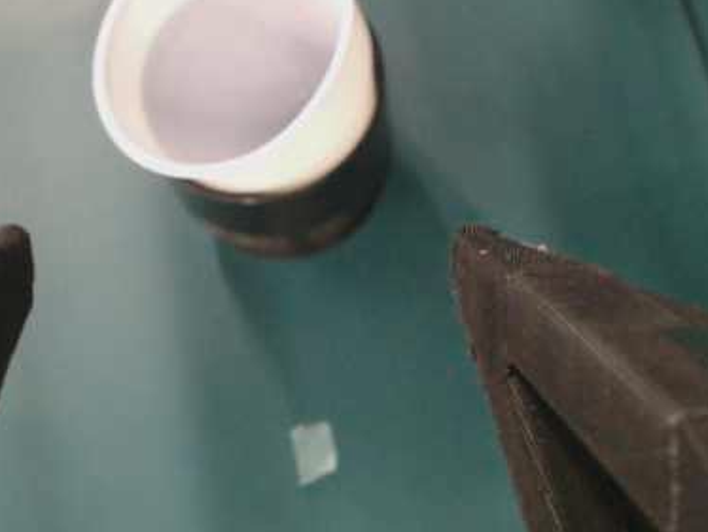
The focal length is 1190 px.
Using depth, how far is the glossy black plastic-looking cup holder at (294, 209) from the point at (12, 402)? Give it in mm. Leave out the unit. Answer: 118
What depth would a depth sensor at the camera report for the point at (12, 402)? Give it in mm. Leave out the unit. Answer: 379
What's the distance from my viewpoint to the point at (366, 470)? Give it in mm. Leave out the unit. Answer: 363
Estimate, in the real 3D scene, the distance from the point at (146, 298) to the point at (591, 195). Give it in mm. Leave out the unit. Answer: 148
what depth is the glossy black plastic-looking cup holder at (294, 209) at
Give it in mm. Leave out the unit. Answer: 341
Does the point at (591, 195) fall at a range of less than 600 millimeters from the camera? Write 1 for yes and 0 for no. Answer: 1
